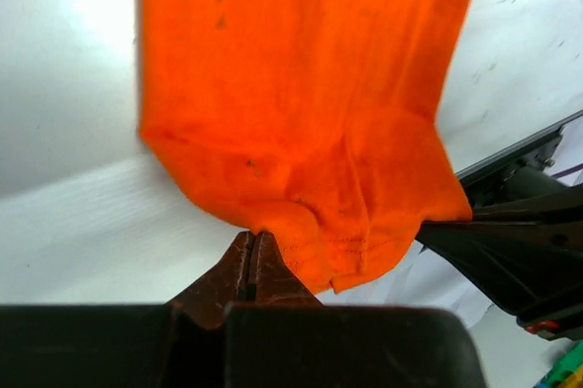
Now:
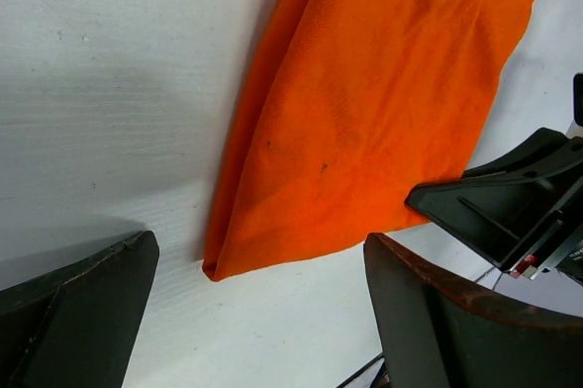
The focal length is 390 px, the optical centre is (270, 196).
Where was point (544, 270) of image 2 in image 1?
out of view
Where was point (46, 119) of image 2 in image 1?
out of view
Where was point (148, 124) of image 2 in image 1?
out of view
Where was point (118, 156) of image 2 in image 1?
out of view
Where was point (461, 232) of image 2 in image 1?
moved
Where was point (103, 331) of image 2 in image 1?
on the gripper
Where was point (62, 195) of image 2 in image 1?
out of view
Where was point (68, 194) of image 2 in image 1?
out of view
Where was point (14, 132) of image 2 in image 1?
out of view
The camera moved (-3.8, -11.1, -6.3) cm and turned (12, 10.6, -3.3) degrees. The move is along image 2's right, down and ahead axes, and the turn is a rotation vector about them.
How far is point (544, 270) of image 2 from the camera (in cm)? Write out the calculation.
Same point in image 1: out of view, so can't triangulate
Depth: about 26.3 cm
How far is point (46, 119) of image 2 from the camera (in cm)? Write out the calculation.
Same point in image 1: out of view, so can't triangulate
Depth: about 10.9 cm
